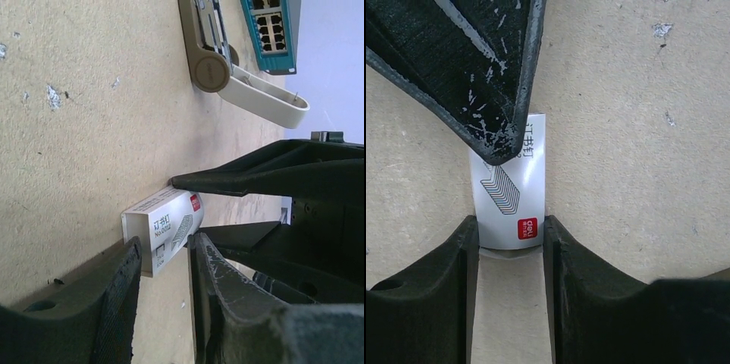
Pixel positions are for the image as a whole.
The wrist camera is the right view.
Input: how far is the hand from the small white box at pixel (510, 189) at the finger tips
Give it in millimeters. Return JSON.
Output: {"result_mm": 23}
